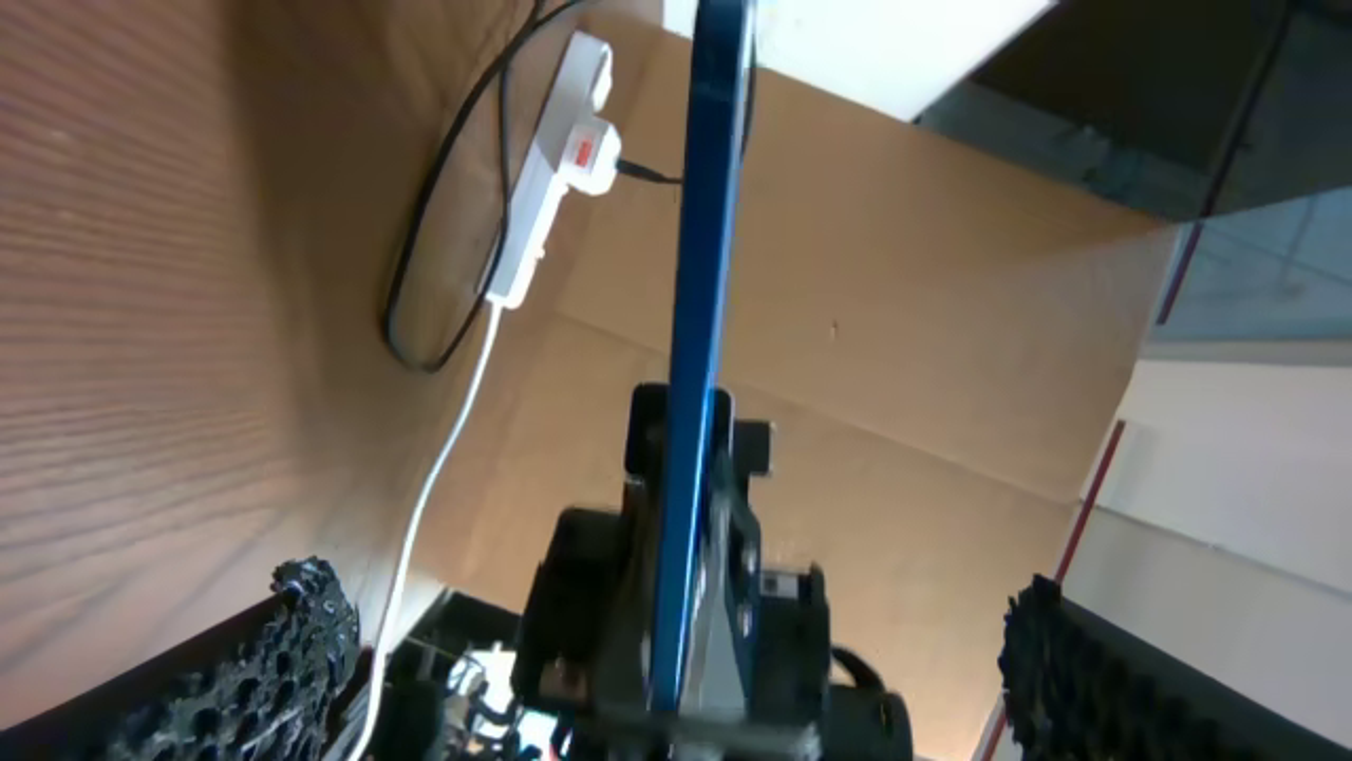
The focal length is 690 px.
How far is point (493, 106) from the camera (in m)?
0.390
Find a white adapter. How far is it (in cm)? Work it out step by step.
Position in the image: (575, 146)
Edge pixels: (517, 308), (612, 55)
Size in pixels = √((612 − 517)² + (308 − 55)²) = 270 px
Actual size ≈ 20.4 cm
Depth = focal length × actual size ÷ size in pixels = 690 × 20.4 ÷ 270 = 52.1 cm
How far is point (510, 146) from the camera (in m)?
0.450
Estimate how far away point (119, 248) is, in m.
0.167
